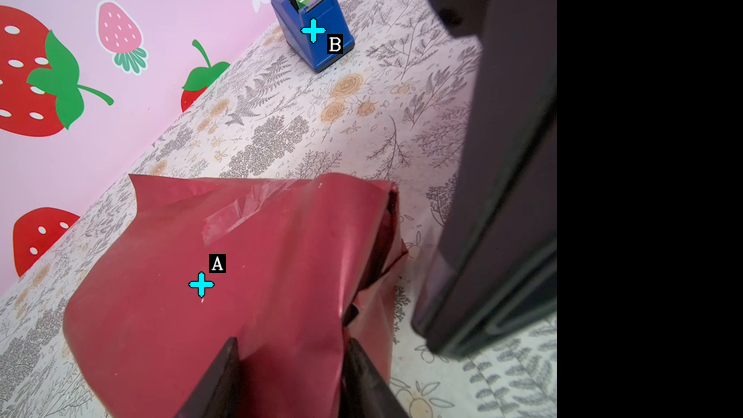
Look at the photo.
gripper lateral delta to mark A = left by 45 mm
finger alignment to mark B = right by 29 mm, up by 142 mm
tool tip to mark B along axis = 301 mm
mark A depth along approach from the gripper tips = 34 mm
